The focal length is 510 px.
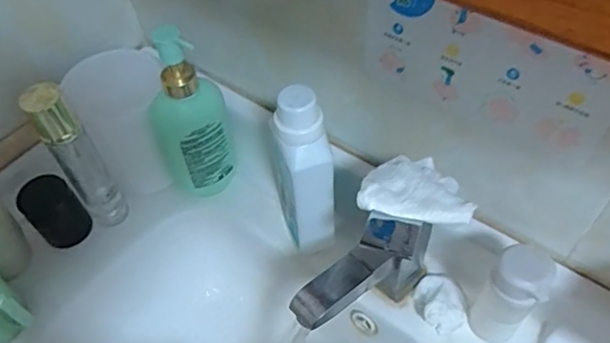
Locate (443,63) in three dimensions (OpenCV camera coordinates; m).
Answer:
(0.114, -0.089, 0.434)

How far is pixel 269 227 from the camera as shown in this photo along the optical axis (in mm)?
605

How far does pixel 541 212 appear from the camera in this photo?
47.0 cm

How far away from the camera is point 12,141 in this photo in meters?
0.639

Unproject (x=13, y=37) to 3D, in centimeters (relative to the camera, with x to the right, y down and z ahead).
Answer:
(-43.3, -19.8, 76.6)

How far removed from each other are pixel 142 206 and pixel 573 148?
0.485m

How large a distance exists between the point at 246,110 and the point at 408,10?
0.263 m

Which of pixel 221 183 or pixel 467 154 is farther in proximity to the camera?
pixel 221 183

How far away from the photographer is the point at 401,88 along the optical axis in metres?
0.486

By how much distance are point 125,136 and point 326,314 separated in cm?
29.7

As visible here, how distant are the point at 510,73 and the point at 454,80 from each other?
0.164 feet

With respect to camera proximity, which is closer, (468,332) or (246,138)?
(468,332)

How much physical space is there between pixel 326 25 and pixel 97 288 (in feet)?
1.297

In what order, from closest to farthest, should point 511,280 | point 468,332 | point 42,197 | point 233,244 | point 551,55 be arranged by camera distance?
point 551,55, point 511,280, point 468,332, point 42,197, point 233,244

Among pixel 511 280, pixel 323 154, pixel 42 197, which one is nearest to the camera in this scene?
pixel 511 280

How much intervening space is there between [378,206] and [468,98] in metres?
0.124

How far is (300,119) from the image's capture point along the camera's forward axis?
0.444 metres

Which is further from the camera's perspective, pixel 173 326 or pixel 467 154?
pixel 173 326

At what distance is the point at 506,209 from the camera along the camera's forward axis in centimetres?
49.1

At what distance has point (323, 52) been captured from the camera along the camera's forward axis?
1.897 ft

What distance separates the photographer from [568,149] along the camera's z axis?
40.5 centimetres

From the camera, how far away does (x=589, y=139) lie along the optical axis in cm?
38.8

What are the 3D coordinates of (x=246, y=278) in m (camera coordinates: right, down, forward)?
(-0.075, 0.137, 0.646)
